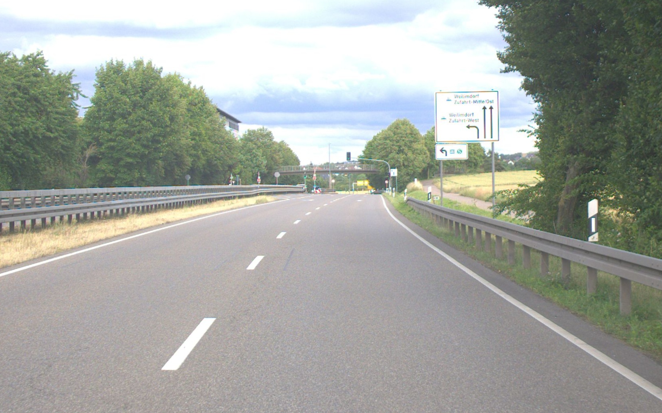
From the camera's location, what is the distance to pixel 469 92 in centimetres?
5399

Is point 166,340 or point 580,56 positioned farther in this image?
point 580,56

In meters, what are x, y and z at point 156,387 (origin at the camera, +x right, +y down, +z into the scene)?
(-1.27, 1.31, 10.07)

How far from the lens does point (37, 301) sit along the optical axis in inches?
647

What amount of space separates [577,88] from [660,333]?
20.6 meters

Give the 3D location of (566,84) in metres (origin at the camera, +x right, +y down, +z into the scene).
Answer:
(6.01, -3.08, 35.25)

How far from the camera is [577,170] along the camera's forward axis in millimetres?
35030

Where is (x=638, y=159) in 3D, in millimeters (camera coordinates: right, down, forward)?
(6351, -956, 28552)

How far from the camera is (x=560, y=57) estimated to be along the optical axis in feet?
108

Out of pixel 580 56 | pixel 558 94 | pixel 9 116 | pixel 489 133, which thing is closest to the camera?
pixel 580 56

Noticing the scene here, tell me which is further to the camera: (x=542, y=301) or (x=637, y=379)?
(x=542, y=301)

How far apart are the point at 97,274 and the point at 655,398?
12663mm

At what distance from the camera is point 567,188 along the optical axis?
114 feet

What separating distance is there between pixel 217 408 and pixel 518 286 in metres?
11.1

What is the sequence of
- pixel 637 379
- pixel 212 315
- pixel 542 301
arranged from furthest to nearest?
pixel 542 301 → pixel 212 315 → pixel 637 379

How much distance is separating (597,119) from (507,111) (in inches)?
823

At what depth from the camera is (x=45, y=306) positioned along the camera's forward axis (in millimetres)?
15976

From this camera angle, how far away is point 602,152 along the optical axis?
3333cm

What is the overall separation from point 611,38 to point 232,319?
2200 cm

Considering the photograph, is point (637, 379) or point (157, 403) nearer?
point (157, 403)

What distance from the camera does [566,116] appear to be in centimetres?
3637

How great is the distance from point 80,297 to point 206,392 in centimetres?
774

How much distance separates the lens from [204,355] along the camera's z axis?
38.8 feet
